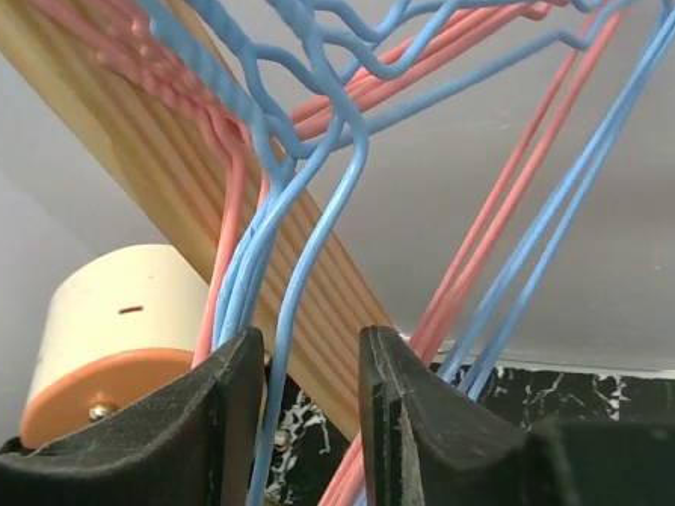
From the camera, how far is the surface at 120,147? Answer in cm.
15.0 centimeters
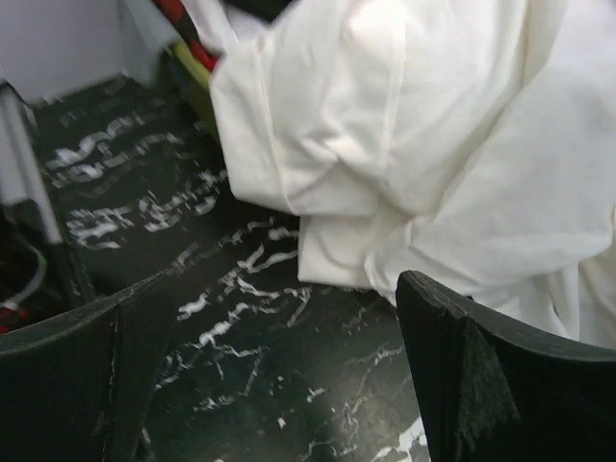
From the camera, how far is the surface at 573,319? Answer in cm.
29.8 centimeters
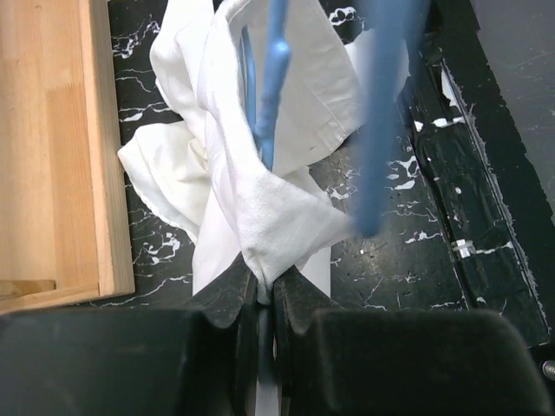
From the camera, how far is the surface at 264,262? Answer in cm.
10.0 centimeters
